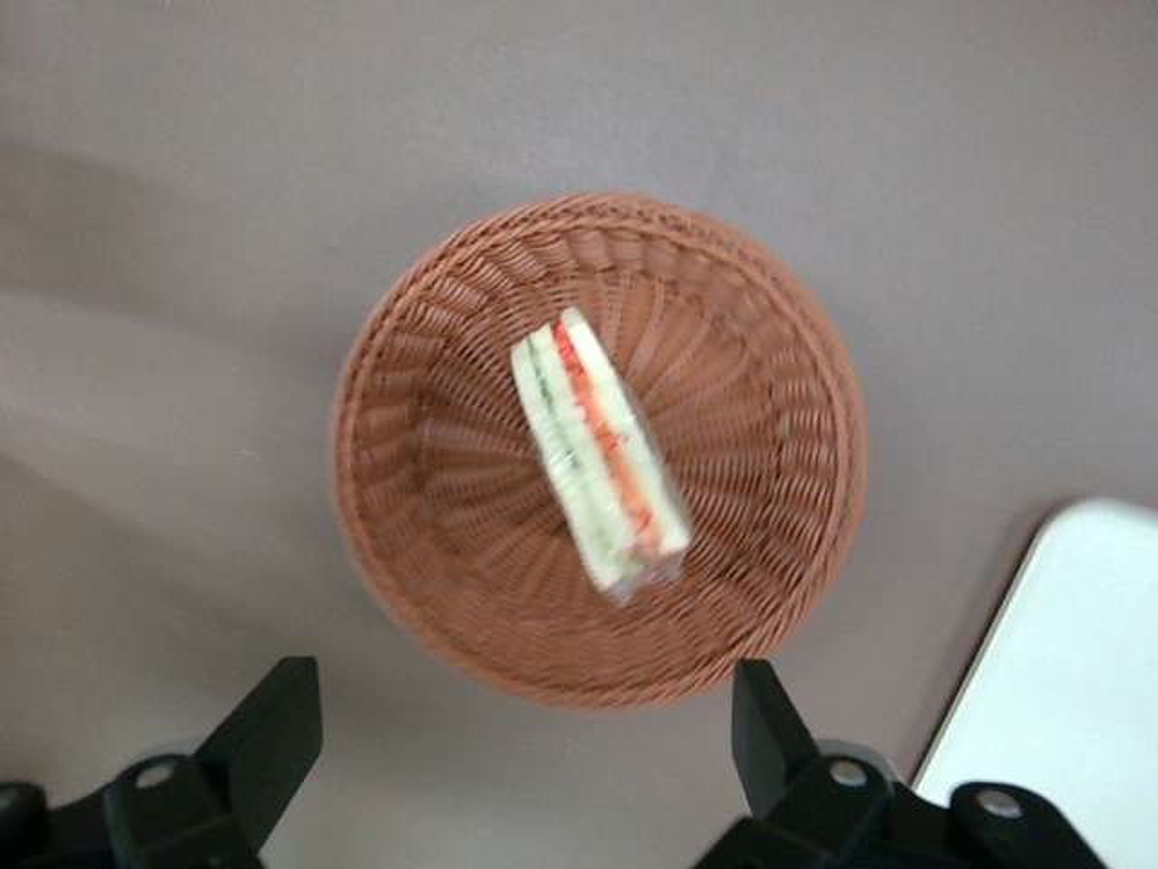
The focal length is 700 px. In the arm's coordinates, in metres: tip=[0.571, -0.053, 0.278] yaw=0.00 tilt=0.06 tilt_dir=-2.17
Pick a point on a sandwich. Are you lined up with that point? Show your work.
Sandwich: pixel (597, 455)
Where the gripper would land: (569, 472)
Error right in the picture ≈ 0.014 m
Error up in the picture ≈ 0.008 m
Picture right, in the arm's axes = (cos(yaw), sin(yaw)) = (cos(0.00), sin(0.00)) = (1.000, 0.000)
Picture up, in the arm's axes = (-sin(yaw), cos(yaw)) = (0.000, 1.000)
Move = error right · picture right + error up · picture up = 0.014 · (1.000, 0.000) + 0.008 · (0.000, 1.000) = (0.014, 0.008) m
New position = tip + move = (0.571, -0.053) + (0.014, 0.008) = (0.585, -0.045) m
Distance to move = √(0.014² + 0.008²) = 0.016 m
Lined up (within 0.02 m)? 0.016 < 0.02, so yes
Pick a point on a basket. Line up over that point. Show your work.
Basket: pixel (418, 545)
Where the gripper would land: (569, 472)
Error right in the picture ≈ -0.096 m
Error up in the picture ≈ -0.064 m
Picture right, in the arm's axes = (cos(yaw), sin(yaw)) = (cos(0.00), sin(0.00)) = (1.000, 0.000)
Picture up, in the arm's axes = (-sin(yaw), cos(yaw)) = (0.000, 1.000)
Move = error right · picture right + error up · picture up = -0.096 · (1.000, 0.000) + (-0.064) · (0.000, 1.000) = (-0.096, -0.064) m
New position = tip + move = (0.571, -0.053) + (-0.096, -0.064) = (0.475, -0.117) m
Distance to move = √((-0.096)² + (-0.064)²) = 0.115 m
Lined up to begin with (within 0.02 m)? 0.115 ≥ 0.02, so no
